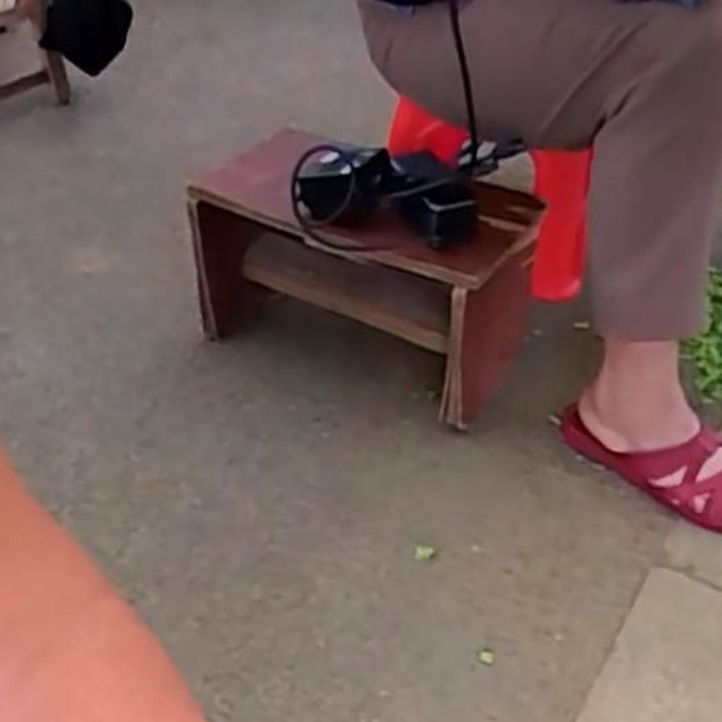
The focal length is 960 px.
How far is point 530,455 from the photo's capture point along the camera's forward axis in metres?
1.071

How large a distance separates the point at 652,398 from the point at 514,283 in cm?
19.9

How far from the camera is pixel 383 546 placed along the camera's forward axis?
95.7 cm

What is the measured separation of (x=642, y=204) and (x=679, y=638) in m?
0.396

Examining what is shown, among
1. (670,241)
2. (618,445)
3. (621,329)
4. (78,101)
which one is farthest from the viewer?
(78,101)

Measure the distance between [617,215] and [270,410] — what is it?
1.492 ft

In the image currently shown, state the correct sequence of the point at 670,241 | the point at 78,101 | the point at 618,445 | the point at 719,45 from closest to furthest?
the point at 719,45 < the point at 670,241 < the point at 618,445 < the point at 78,101

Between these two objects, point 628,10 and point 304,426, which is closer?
point 628,10

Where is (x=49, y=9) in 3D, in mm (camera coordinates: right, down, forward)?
(-560, -632, 1749)

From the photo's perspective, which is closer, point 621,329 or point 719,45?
point 719,45

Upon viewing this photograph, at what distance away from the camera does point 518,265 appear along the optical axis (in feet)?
3.524

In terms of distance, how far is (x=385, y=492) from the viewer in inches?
40.18

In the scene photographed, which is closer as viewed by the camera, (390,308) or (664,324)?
(664,324)

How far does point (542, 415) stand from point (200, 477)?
388 mm

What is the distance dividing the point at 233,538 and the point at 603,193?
486 mm

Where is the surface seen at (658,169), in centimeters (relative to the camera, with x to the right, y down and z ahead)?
(25.5, -16.4, 83.1)

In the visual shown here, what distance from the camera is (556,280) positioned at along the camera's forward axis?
1.337 m

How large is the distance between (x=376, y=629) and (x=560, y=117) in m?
0.506

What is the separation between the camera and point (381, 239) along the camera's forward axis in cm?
99.7

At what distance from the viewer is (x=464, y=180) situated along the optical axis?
0.979 meters

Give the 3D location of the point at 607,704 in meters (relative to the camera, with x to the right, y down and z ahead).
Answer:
(0.216, 0.301, 0.838)

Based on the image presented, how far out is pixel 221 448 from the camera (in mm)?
1064

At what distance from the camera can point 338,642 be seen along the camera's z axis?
2.845 feet
